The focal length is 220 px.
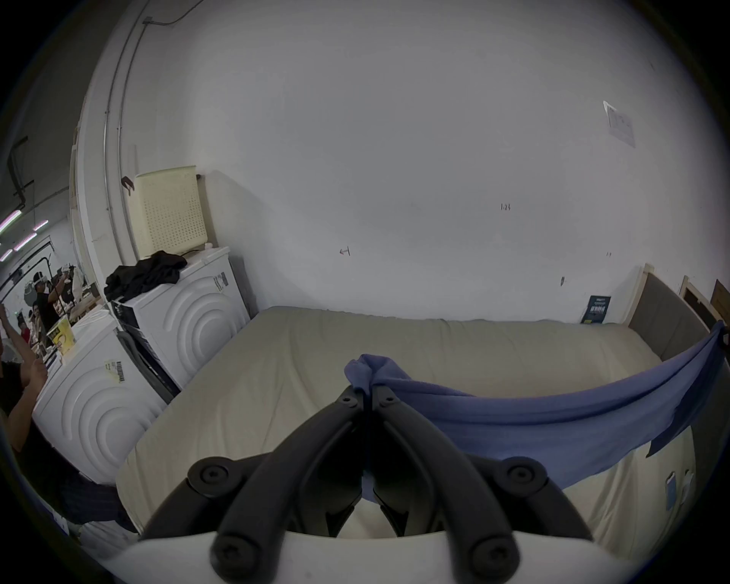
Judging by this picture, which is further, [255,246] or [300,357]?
[255,246]

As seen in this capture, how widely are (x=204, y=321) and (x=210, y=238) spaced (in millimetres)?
588

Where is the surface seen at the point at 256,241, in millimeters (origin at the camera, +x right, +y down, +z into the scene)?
(-561, -264, 1001)

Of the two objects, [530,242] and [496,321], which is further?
[496,321]

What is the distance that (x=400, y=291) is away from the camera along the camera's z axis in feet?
3.02

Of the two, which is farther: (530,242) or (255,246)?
(255,246)

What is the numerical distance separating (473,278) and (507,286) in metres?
0.16

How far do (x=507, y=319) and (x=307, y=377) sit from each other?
0.86 metres

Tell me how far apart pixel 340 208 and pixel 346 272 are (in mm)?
282

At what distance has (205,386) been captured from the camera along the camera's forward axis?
579 millimetres

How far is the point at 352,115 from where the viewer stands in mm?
625

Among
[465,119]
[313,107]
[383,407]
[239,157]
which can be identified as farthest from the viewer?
[239,157]

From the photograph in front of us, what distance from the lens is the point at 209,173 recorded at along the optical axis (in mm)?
871

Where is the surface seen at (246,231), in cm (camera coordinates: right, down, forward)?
(-61.5, -32.0, 98.7)

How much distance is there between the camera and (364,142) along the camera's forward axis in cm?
67.0

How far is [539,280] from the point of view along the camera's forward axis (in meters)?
0.72

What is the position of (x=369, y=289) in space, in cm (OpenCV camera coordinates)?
(1.9, -1.4, 95.8)

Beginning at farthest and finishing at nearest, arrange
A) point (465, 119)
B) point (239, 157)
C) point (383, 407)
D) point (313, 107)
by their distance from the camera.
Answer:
point (239, 157)
point (313, 107)
point (465, 119)
point (383, 407)

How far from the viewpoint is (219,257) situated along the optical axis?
0.88 m

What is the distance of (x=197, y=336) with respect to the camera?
75.4 cm

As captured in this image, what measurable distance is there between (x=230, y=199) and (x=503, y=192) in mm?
1244

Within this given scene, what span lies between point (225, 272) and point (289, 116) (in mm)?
780

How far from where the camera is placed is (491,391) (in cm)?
50.9
